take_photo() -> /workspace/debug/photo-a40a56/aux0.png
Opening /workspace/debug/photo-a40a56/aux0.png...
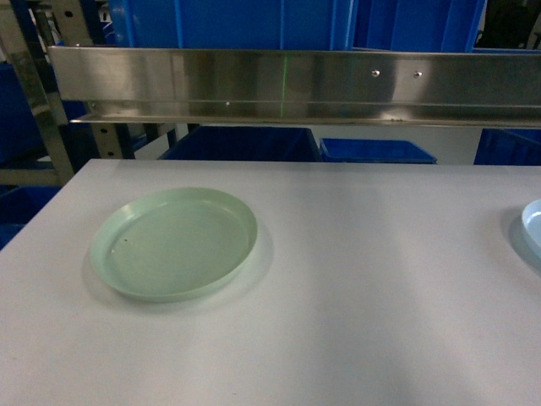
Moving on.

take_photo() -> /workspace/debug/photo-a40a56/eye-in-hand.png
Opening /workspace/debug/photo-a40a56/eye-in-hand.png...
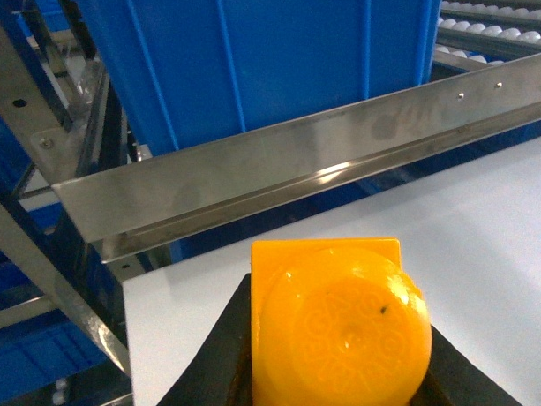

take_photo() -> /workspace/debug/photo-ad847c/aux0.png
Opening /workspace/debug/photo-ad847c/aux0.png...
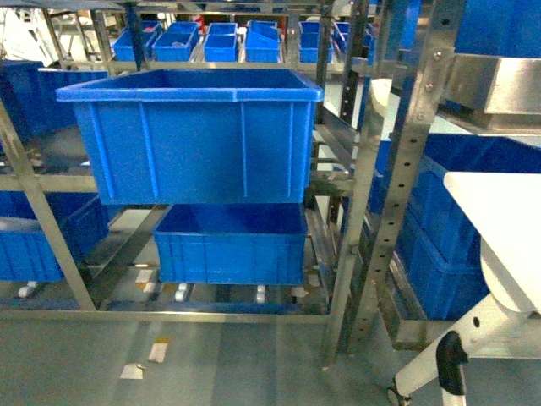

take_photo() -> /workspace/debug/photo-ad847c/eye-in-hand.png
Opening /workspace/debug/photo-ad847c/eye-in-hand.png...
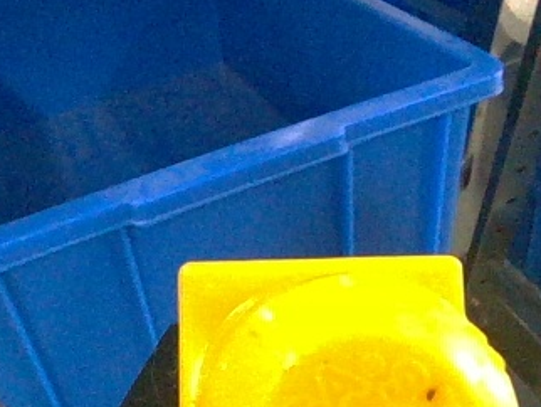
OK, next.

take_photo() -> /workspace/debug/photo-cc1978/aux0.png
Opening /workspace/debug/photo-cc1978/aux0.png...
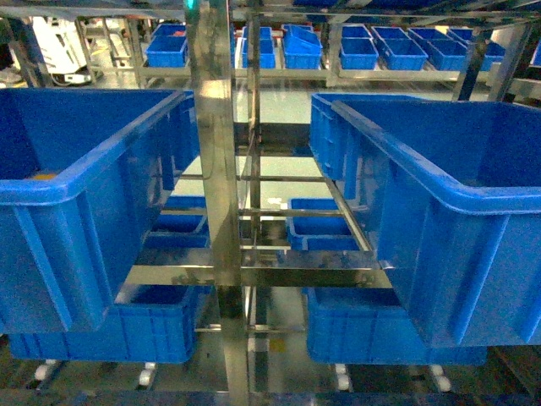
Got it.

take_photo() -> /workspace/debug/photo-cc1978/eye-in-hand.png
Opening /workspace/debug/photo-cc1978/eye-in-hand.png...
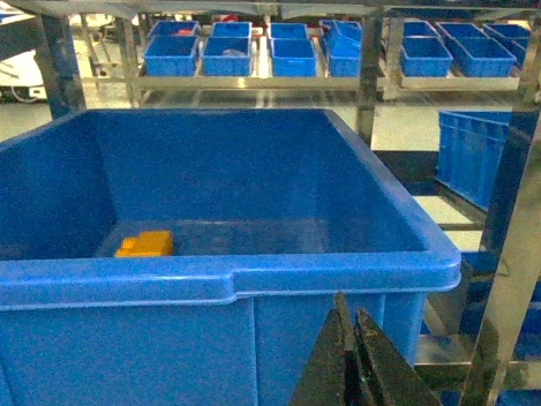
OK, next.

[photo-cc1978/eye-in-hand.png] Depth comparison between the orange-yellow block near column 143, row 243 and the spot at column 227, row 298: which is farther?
Farther: the orange-yellow block near column 143, row 243
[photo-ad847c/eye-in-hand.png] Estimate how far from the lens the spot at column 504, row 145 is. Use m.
0.709 meters.
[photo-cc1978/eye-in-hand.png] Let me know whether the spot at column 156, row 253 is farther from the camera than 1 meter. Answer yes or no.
no
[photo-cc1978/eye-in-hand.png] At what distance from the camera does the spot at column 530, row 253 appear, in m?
The camera is 0.341 meters from the spot at column 530, row 253.
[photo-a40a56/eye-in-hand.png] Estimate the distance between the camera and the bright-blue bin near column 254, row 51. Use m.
It's 0.309 meters away.
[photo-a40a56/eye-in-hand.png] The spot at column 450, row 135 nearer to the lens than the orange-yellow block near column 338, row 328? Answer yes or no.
no
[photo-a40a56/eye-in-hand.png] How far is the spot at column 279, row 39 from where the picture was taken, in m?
Roughly 0.310 meters from the viewpoint.
